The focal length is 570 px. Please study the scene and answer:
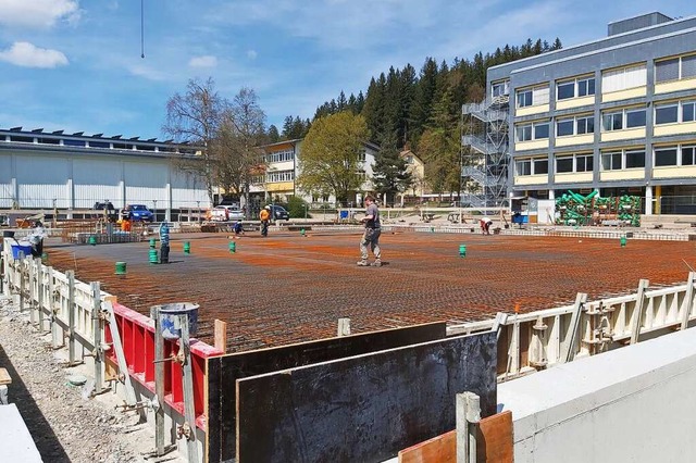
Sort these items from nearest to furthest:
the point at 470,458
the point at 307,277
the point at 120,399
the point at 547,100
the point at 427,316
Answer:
the point at 470,458
the point at 120,399
the point at 427,316
the point at 307,277
the point at 547,100

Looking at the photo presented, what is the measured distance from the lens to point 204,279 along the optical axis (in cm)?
1148

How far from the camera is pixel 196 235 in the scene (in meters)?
31.4

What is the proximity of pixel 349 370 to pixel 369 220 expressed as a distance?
10.3 meters

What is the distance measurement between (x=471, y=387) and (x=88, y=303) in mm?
5214

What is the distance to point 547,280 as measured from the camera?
37.0ft

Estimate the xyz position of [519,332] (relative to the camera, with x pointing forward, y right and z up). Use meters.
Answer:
(6.20, 1.86, -1.09)

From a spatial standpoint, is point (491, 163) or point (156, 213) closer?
point (156, 213)

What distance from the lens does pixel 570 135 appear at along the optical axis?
4988 centimetres

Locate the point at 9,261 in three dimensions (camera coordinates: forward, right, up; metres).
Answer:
(12.52, -7.43, -0.66)

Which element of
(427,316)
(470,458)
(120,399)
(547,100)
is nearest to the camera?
(470,458)

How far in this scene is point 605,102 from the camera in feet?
153

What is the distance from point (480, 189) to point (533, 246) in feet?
145

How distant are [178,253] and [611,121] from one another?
40175mm

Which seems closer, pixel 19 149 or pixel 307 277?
pixel 307 277

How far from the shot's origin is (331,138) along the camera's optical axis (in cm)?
6919

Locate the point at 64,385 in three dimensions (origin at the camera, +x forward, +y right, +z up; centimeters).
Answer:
(693, -344, -187)

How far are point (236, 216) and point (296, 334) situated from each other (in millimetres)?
36563

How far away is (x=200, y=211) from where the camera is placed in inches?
1583

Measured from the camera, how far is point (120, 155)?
1905 inches

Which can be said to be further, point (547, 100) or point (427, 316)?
point (547, 100)

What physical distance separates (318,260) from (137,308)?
8.27 m

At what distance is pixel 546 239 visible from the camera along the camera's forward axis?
27328 millimetres
